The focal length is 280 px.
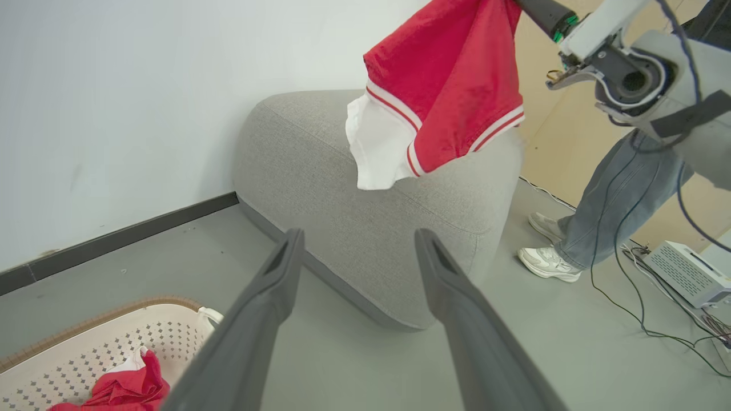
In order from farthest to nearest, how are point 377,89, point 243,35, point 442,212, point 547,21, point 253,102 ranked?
point 253,102 > point 243,35 > point 442,212 > point 377,89 > point 547,21

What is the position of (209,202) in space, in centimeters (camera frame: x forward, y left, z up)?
(71.2, 39.6, -1.1)

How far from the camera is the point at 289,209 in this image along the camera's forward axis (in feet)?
1.872

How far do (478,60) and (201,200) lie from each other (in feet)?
2.227

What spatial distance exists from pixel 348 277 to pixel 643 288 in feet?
5.165

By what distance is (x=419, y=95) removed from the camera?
0.303 metres

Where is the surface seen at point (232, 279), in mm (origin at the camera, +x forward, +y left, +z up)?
(610, 289, -177)

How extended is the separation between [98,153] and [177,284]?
0.279 meters

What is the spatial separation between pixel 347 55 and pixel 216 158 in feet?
1.506

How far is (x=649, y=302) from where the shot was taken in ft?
3.918

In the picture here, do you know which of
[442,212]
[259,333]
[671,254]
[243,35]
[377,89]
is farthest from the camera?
[671,254]

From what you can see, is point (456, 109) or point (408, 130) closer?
point (456, 109)

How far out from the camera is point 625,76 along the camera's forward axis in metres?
0.222

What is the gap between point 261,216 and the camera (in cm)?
64.3

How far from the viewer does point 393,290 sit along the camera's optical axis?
1.660 feet

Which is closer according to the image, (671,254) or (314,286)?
(314,286)

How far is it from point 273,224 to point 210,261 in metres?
0.167

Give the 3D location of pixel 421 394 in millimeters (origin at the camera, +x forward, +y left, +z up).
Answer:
(545, -111, -386)

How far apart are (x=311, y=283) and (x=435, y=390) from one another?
34.5cm

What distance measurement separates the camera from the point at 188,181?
0.626 meters

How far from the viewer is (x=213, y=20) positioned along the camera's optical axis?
18.54 inches

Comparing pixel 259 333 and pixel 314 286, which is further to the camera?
pixel 314 286

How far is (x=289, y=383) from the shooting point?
487 millimetres
